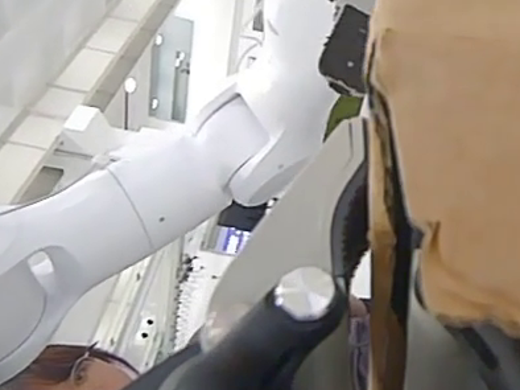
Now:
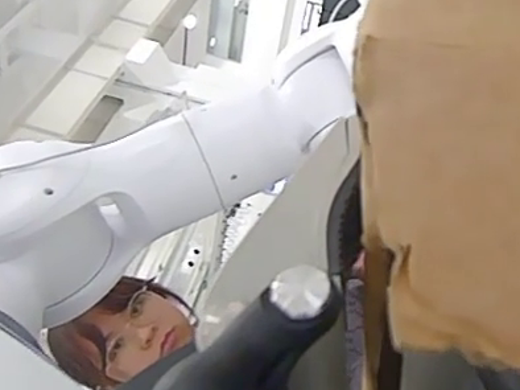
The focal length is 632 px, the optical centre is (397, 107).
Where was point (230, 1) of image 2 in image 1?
[170, 62]
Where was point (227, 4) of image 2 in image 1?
[168, 65]
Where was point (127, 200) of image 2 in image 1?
[61, 253]
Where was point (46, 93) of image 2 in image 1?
out of view
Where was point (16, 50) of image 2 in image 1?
out of view
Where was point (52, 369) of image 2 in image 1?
out of view
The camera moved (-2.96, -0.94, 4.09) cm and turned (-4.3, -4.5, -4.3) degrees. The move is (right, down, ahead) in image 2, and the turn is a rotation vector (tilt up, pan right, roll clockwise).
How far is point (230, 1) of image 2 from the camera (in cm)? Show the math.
Same point in image 1: (170, 62)
Lens distortion: small
Corrected for the turn = (170, 62) rotated by (4.3, 4.5, 4.3) degrees = (228, 1)
Parallax in x = 228 - 230 = -2 px, too small to triangulate
Depth by eye: about 656.0 cm
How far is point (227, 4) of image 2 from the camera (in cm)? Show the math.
Same point in image 1: (168, 65)
Lens distortion: small
Corrected for the turn = (168, 65) rotated by (4.3, 4.5, 4.3) degrees = (226, 4)
Parallax in x = 226 - 227 = -1 px, too small to triangulate
Depth by eye: about 656.0 cm
